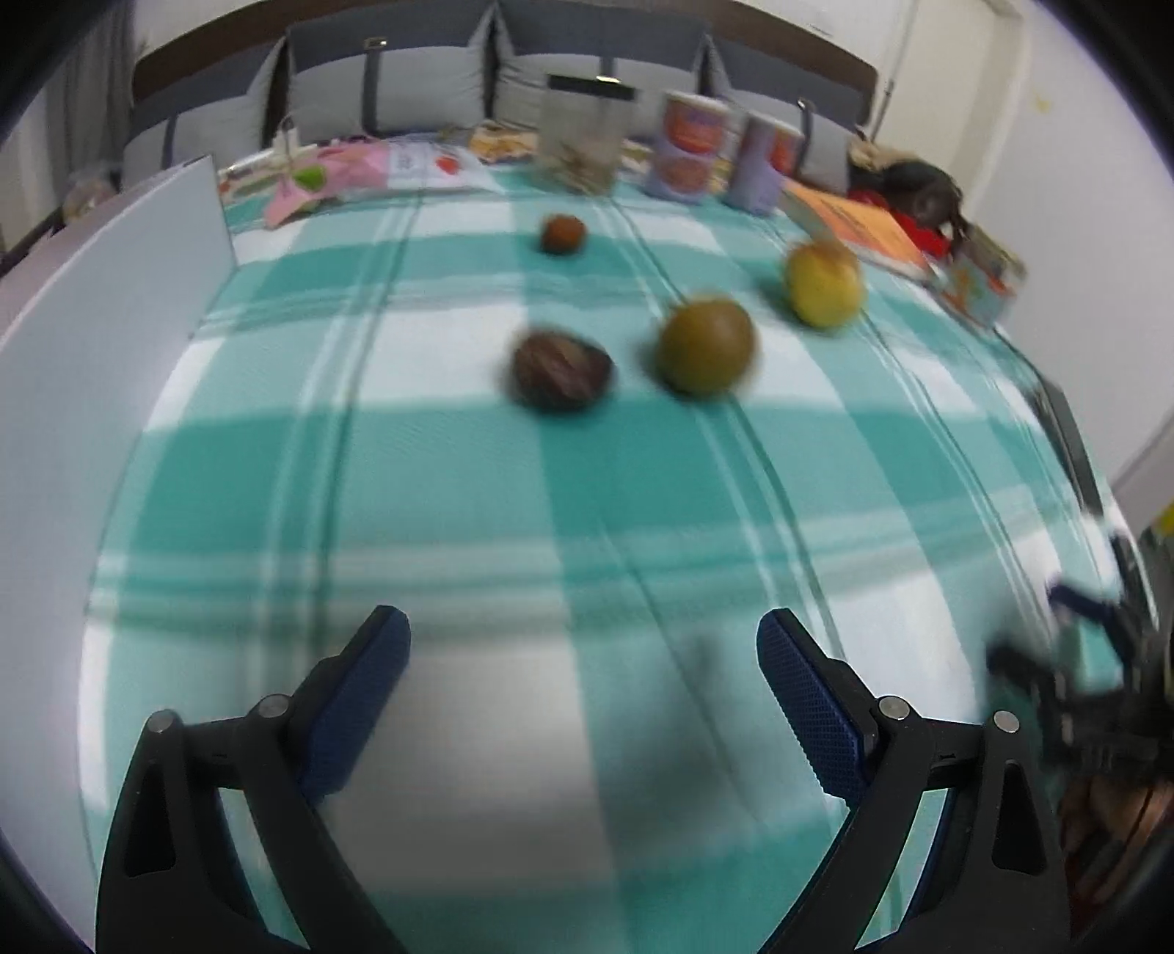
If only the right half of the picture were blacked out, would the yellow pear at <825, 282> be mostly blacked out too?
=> yes
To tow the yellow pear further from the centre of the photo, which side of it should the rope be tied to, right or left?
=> right
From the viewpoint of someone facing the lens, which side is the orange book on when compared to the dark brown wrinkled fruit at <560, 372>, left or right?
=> left
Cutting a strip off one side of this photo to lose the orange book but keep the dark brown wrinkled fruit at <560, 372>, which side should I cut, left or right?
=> right
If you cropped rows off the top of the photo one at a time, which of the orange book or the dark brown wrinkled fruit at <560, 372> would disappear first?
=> the orange book
